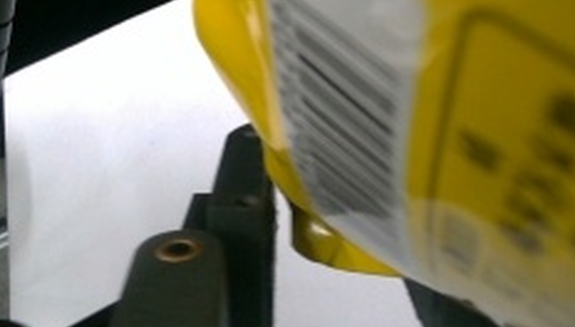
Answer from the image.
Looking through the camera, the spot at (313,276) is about 9.2in away.
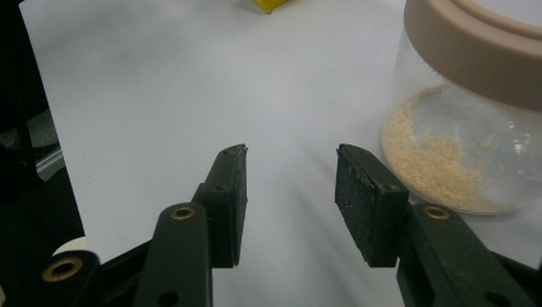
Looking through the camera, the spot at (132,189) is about 7.1in away.
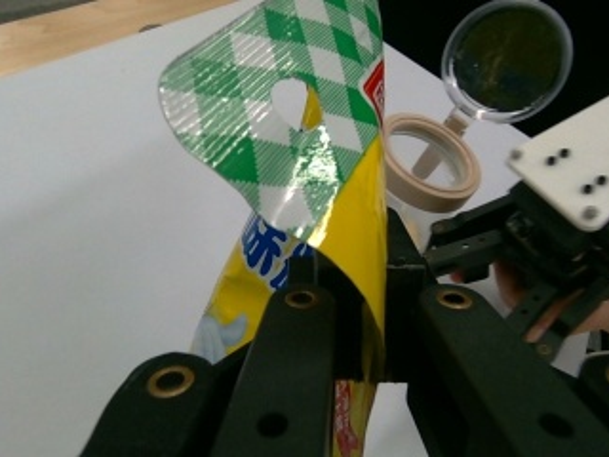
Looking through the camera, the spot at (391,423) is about 10.3in away.
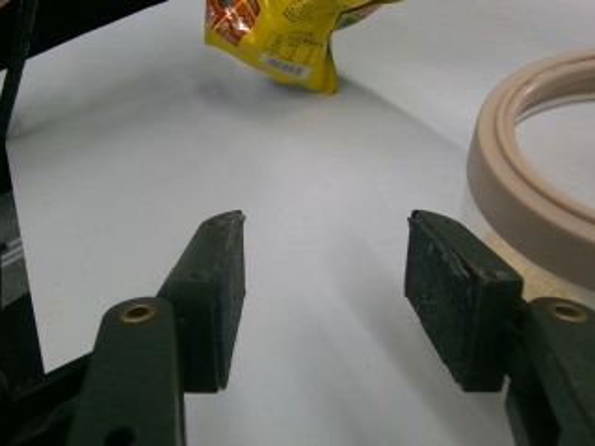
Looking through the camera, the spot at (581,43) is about 10.8in away.
